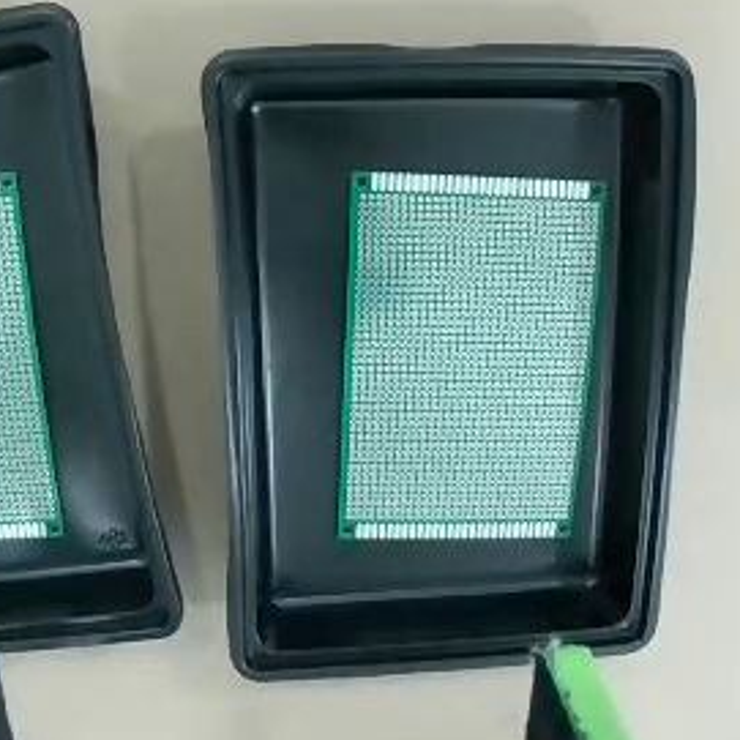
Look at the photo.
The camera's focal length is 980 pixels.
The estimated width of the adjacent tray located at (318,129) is 13.2 cm.
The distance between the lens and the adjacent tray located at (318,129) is 28.5 cm.
